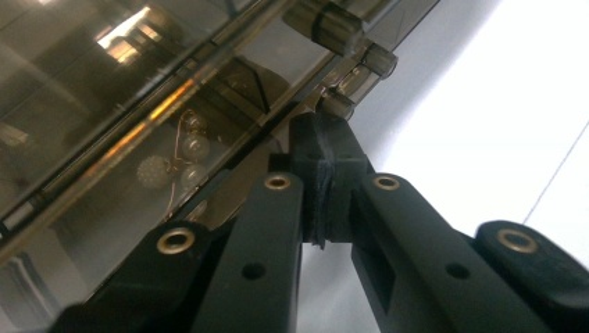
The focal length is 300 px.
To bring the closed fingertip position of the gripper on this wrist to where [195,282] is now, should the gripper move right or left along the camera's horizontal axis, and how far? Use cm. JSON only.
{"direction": "left", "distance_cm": 2.3}

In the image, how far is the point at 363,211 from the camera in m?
0.077

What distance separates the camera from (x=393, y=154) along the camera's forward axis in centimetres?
11.7

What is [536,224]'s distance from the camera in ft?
0.341

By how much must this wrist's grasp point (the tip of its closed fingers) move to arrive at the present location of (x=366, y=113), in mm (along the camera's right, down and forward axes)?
(25, -18, 17)

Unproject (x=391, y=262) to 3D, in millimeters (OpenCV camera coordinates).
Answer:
(20, 20, 63)

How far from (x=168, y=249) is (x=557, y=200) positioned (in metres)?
0.127

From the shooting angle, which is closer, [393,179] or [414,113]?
[393,179]

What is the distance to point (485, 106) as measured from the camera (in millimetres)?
121

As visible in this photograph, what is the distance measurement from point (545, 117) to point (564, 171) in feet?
0.074

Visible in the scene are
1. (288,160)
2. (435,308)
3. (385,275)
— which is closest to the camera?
(435,308)

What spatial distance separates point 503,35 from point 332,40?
0.364 feet

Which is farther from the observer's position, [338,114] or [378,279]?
[338,114]

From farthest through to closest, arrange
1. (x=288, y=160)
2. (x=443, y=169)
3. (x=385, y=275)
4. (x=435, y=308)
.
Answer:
(x=443, y=169), (x=288, y=160), (x=385, y=275), (x=435, y=308)

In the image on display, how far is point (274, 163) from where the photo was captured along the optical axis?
0.092 meters

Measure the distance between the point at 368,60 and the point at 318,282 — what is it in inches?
3.05

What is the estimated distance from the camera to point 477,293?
0.049 m

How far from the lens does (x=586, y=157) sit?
4.35 inches

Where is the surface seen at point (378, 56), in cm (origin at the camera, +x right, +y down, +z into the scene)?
(2.8, -3.7, 10.1)

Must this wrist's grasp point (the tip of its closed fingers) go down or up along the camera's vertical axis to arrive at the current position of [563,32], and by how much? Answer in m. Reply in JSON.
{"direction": "up", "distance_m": 0.054}

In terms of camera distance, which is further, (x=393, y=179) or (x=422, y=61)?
(x=422, y=61)

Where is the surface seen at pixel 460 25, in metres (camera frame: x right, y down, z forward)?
(0.076, -0.065, 0.137)

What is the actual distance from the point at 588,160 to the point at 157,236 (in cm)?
14.6

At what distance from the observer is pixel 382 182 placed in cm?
8.0

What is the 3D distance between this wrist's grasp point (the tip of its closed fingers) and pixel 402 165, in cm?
3.7

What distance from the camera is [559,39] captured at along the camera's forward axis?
0.426ft
